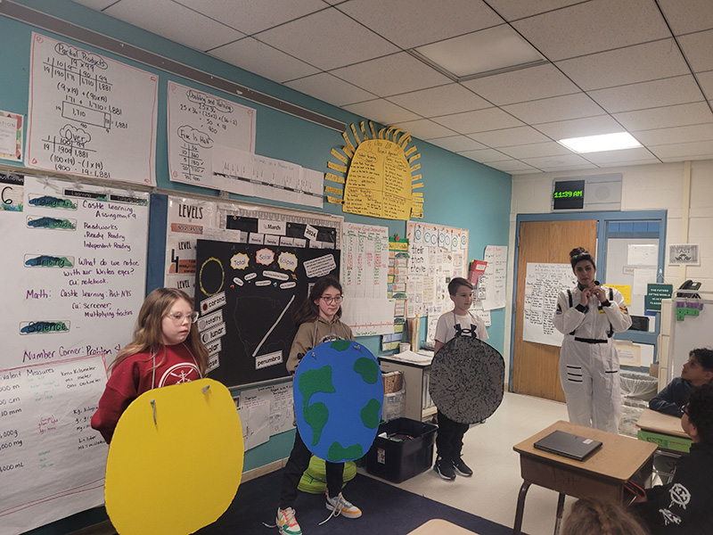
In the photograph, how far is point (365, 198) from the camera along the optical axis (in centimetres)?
416

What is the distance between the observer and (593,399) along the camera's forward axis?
3568 mm

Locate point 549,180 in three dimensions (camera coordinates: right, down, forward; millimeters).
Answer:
(2322, -1046, 6008)

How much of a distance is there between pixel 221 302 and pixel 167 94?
1.23 metres

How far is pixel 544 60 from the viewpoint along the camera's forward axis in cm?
283

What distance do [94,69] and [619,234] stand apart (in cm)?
520

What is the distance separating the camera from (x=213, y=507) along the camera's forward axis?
183 centimetres

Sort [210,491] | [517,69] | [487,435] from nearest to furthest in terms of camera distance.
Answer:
[210,491]
[517,69]
[487,435]

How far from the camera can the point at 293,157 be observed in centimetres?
354

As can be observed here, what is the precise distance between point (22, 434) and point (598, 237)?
18.1ft

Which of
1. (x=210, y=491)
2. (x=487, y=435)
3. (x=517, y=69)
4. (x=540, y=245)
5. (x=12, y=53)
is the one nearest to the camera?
(x=210, y=491)

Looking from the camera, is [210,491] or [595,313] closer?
[210,491]

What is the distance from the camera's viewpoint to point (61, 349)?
2.40 metres

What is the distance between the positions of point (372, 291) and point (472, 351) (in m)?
1.73

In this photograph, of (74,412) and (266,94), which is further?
(266,94)

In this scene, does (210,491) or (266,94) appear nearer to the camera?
(210,491)

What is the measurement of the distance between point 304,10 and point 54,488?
2.54 m

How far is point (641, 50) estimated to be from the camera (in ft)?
8.65

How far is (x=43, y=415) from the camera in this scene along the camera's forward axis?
2.31m

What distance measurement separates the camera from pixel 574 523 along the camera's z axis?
3.71ft

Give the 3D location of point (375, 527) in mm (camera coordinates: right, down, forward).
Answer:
(109, 1474, 2832)

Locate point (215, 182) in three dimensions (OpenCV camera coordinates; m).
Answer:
(-0.86, -0.52, 3.03)

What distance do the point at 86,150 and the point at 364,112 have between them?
85.5 inches
